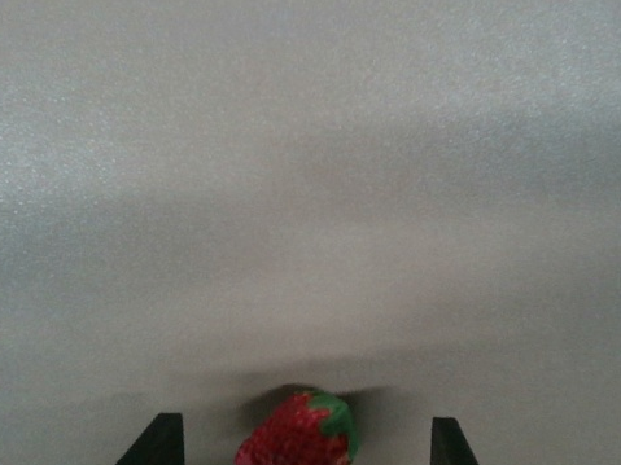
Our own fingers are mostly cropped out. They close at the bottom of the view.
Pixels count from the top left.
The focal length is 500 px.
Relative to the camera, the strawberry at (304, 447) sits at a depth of 15 cm.
